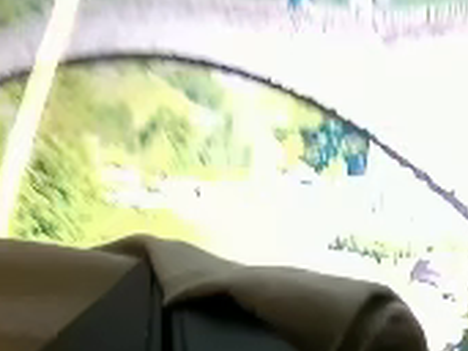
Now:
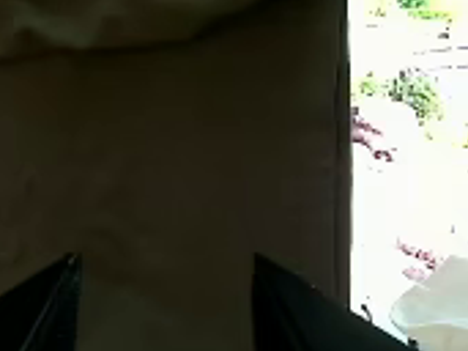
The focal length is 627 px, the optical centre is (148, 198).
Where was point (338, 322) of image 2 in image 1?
on the gripper
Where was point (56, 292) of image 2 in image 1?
on the gripper
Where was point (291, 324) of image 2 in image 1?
on the gripper
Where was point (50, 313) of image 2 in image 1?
on the gripper
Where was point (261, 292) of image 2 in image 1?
on the gripper
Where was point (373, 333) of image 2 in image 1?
on the gripper
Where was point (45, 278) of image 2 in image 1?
on the gripper
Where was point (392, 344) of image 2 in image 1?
on the gripper
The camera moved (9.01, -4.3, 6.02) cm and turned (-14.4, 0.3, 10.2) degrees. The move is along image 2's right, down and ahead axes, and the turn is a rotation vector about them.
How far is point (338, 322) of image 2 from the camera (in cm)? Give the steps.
Match in image 1: it moves with the camera, so can't triangulate
Estimated depth ~ 12.3 cm
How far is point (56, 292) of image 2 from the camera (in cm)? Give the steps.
Match in image 1: it moves with the camera, so can't triangulate
Estimated depth ~ 13.9 cm
